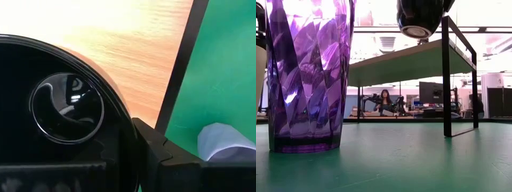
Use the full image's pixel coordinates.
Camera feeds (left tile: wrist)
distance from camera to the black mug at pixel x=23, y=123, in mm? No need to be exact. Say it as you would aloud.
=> one hundred thirty-eight millimetres
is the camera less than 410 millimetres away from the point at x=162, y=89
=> yes
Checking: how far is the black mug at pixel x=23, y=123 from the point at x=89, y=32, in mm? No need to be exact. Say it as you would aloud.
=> one hundred twenty-one millimetres
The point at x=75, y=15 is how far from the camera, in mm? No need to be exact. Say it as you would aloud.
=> one hundred ninety-six millimetres
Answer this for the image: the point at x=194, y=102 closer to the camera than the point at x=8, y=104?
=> no
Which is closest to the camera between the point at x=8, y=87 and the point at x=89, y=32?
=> the point at x=8, y=87
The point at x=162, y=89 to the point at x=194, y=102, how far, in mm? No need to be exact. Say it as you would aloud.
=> one hundred sixty-nine millimetres
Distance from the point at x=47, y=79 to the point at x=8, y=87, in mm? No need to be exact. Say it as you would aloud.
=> twenty-eight millimetres
